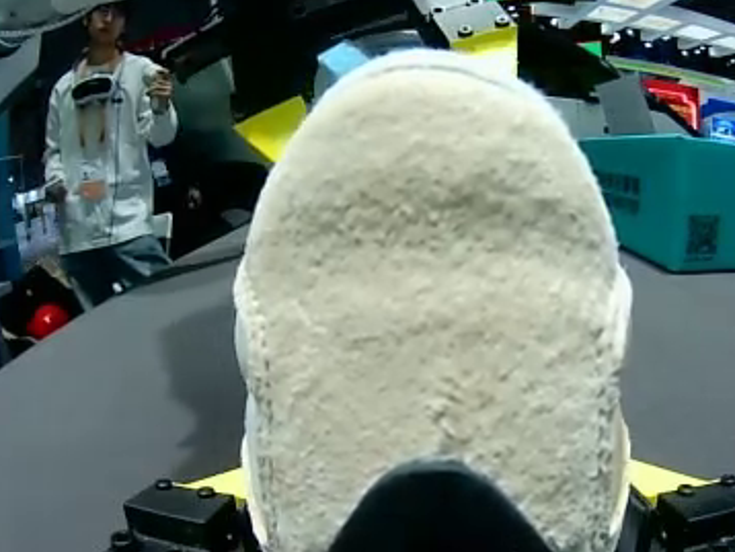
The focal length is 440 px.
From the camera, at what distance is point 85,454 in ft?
0.56

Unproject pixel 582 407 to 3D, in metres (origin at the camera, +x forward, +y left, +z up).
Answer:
(0.056, -0.031, -0.019)

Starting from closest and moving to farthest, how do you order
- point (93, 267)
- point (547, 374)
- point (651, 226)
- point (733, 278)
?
point (547, 374)
point (733, 278)
point (651, 226)
point (93, 267)

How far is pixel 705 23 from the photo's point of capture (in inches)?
180.35

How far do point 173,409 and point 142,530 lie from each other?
0.513 ft

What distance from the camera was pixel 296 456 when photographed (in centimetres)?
6.1

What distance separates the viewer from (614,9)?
5091mm

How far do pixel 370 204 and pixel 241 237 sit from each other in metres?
0.75

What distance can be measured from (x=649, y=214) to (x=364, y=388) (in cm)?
45.8

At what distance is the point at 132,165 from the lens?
1.39 meters

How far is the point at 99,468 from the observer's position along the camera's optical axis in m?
0.16

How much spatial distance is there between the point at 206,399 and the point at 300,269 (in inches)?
7.37

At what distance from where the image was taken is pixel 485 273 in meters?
0.06

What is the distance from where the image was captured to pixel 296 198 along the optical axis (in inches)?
2.61

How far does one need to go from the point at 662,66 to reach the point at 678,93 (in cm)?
51.7

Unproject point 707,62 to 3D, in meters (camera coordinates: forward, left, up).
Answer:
(4.832, -5.270, 3.693)

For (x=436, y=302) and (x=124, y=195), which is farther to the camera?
(x=124, y=195)

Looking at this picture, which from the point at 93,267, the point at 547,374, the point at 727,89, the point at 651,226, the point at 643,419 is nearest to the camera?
the point at 547,374

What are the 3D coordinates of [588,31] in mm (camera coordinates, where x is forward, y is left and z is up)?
(5235, -3141, 3822)

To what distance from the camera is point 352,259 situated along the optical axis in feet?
0.21

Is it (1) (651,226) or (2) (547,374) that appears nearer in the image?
(2) (547,374)

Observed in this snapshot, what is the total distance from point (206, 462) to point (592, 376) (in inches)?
6.53

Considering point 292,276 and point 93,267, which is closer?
point 292,276
